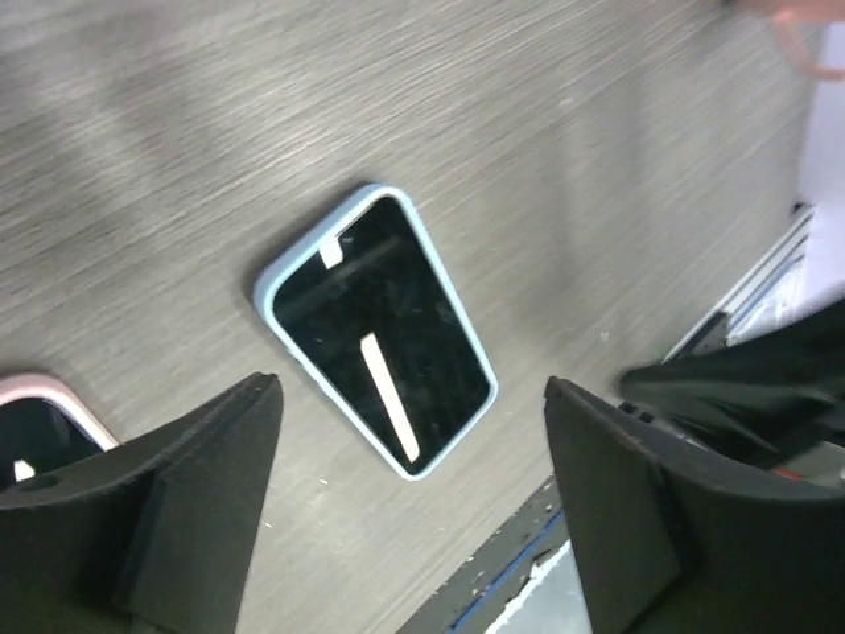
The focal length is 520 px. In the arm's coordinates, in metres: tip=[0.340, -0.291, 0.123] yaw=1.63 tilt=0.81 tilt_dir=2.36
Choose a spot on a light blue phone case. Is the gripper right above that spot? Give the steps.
Light blue phone case: at (288, 263)
Where the gripper would land: (286, 306)
Offset right in the image ~ 0.002 m
Offset up in the image ~ 0.018 m
Image right, in the arm's axes = (cos(yaw), sin(yaw)) = (cos(1.63), sin(1.63)) = (-0.059, 0.998)
Image up, in the arm's axes = (-sin(yaw), cos(yaw)) = (-0.998, -0.059)
Move = offset right * image right + offset up * image up = 0.002 * (-0.059, 0.998) + 0.018 * (-0.998, -0.059) = (-0.018, 0.001) m
Goal = tip + move = (0.340, -0.291) + (-0.018, 0.001) = (0.322, -0.290) m
Distance to move = sqrt((-0.018)**2 + 0.001**2) = 0.018 m
Lined up (within 0.02 m)? 0.018 < 0.02, so yes
